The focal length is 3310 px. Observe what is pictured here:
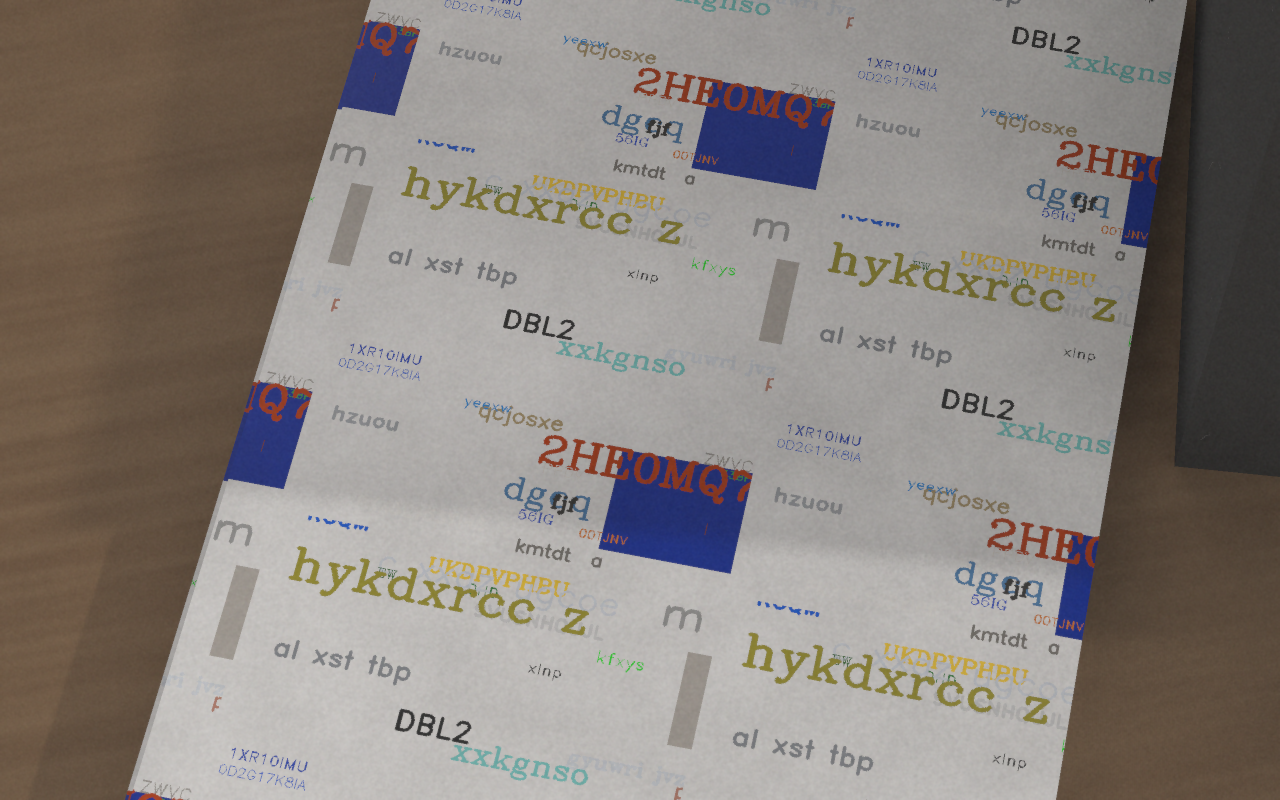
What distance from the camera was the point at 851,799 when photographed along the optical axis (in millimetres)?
496

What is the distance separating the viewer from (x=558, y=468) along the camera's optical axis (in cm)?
52.4

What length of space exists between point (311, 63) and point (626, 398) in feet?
0.306

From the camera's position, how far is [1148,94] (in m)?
0.557

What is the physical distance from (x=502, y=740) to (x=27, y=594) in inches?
3.31

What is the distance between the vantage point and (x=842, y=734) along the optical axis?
1.645 ft

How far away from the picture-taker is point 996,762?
19.65 inches

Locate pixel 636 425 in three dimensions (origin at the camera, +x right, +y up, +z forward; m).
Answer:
(-0.001, -0.004, 0.527)

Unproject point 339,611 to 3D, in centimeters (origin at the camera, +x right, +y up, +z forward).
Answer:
(-4.7, -3.3, 51.2)

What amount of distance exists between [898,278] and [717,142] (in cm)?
3.9

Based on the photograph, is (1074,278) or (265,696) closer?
(265,696)

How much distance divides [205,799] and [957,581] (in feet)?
0.394

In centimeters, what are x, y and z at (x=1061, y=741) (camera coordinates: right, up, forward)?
(6.4, -5.2, 50.1)

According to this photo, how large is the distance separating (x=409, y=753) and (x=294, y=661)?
2.4 cm

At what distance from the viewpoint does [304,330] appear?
536mm

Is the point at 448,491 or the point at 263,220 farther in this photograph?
the point at 263,220

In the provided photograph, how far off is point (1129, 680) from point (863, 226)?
0.087 meters

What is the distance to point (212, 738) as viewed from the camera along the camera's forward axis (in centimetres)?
50.2

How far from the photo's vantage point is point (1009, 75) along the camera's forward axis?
0.559 metres

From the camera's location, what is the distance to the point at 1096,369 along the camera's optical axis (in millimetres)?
531
